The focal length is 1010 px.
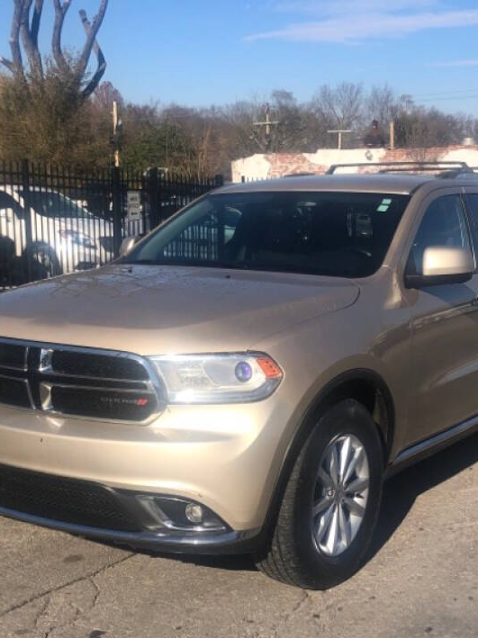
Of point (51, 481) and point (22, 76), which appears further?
point (22, 76)

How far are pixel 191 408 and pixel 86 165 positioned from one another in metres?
28.1

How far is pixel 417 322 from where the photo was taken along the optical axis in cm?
509

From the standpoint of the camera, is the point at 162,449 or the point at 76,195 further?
the point at 76,195

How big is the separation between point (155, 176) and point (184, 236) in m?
9.92

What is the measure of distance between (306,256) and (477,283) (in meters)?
1.21

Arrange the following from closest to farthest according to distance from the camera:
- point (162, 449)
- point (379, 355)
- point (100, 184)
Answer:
point (162, 449) → point (379, 355) → point (100, 184)

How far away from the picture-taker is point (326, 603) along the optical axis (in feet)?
14.6

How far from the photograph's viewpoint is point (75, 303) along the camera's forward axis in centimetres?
458

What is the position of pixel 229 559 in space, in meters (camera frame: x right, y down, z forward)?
(-0.04, 1.15, 4.81)

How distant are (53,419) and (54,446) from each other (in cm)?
14

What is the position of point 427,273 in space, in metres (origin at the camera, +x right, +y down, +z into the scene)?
(0.93, -0.23, 5.02)

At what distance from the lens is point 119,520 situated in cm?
407

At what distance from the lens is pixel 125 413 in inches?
161

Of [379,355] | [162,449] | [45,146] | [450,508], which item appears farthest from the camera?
[45,146]

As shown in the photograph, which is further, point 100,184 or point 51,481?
point 100,184

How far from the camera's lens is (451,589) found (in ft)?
15.2

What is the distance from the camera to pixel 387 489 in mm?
6224

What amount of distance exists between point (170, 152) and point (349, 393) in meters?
39.6

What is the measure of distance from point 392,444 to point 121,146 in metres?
32.0

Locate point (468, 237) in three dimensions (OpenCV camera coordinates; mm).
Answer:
(1383, -493, 6094)

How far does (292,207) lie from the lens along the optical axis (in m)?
5.73

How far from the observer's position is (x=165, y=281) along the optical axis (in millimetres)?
4968
